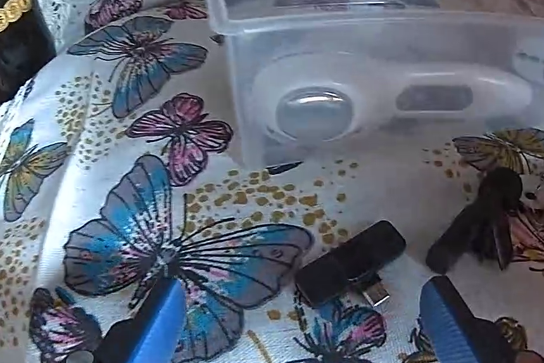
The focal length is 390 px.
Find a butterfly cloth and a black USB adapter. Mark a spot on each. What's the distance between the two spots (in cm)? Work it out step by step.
Butterfly cloth: at (151, 178), depth ≈ 16.0 cm
Black USB adapter: at (347, 263), depth ≈ 13.9 cm
Offset in the image plane ≈ 8.8 cm
Depth offset = 16.0 − 13.9 = 2.1 cm
Straight-line distance = √(offset in the image plane² + depth offset²) = √(8.8² + 2.1²) = 9.0 cm
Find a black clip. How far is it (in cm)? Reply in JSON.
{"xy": [477, 222], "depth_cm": 14.0}
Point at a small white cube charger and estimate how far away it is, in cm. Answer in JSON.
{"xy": [539, 61], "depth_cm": 15.9}
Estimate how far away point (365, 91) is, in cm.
15.7
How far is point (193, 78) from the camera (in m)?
0.20
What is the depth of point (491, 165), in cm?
17.4
